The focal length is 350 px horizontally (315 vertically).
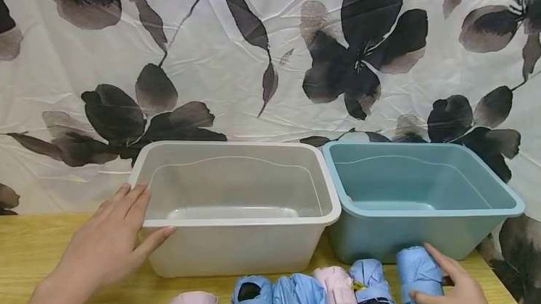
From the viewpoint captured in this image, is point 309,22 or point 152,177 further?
point 152,177

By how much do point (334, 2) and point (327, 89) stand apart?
15.5cm

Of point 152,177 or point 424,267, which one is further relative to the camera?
point 152,177

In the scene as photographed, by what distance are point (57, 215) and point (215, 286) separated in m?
0.372

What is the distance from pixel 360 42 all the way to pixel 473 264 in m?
0.514

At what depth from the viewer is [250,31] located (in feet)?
1.807

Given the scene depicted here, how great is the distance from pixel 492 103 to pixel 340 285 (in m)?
0.455

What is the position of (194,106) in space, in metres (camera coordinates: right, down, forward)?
(-0.129, -0.087, 0.617)

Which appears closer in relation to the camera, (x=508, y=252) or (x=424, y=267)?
(x=424, y=267)

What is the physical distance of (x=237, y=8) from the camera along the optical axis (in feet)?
1.739

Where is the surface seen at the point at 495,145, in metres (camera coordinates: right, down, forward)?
(0.425, -0.015, 0.643)

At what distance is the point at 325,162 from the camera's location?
24.39 inches

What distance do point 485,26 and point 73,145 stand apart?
2.391 feet

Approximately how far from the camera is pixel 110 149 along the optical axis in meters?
0.653

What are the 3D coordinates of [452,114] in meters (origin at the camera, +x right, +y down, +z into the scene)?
(0.360, -0.082, 0.681)

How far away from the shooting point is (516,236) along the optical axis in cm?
59.2

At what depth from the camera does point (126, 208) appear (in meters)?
0.479

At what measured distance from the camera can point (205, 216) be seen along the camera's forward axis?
2.375 feet

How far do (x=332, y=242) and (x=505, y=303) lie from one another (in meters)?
0.323

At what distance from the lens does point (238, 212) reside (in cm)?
72.8

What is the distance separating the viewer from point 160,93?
23.54 inches
